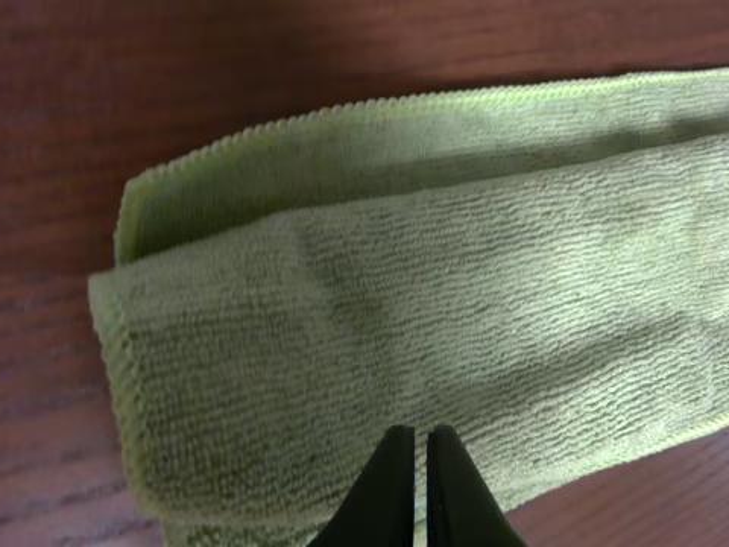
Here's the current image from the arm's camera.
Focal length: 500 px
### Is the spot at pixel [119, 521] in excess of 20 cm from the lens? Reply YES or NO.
NO

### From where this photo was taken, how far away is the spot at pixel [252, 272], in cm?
That's 10.1 cm.

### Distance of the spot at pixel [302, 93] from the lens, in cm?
Estimated at 13.3 cm.

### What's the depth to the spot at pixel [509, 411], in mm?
It's 116 mm away.

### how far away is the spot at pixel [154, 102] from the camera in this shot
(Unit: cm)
About 12.5 cm.

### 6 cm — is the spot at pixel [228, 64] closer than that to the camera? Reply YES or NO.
NO

